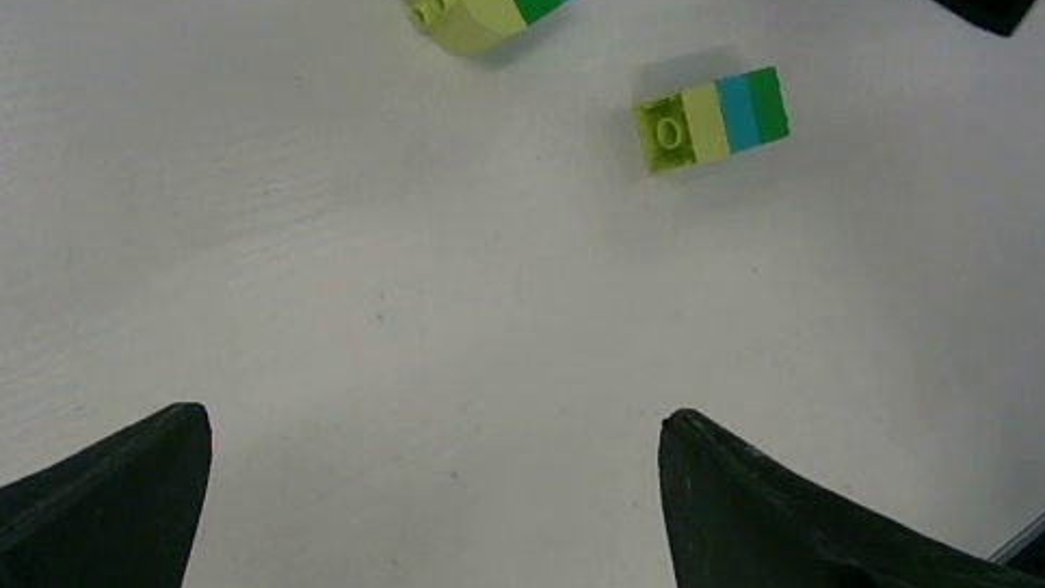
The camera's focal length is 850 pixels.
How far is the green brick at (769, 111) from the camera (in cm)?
36.6
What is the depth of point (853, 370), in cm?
43.9
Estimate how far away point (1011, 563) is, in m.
0.504
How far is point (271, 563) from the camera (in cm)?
29.4
